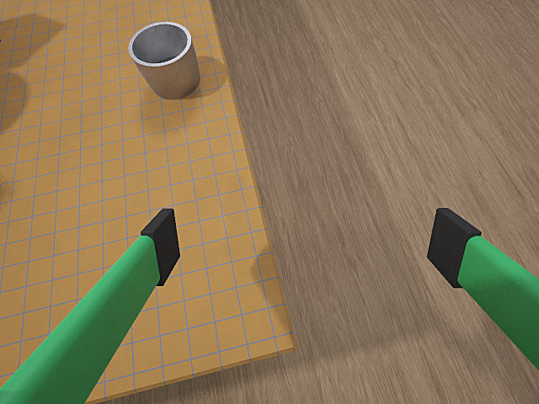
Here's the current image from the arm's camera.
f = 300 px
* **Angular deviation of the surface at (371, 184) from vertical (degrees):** 90°
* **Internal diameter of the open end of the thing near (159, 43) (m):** 0.04 metres
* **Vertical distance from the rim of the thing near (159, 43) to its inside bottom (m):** 0.03 metres
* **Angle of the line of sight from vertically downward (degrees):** 24°
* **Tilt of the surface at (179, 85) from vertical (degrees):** 5°
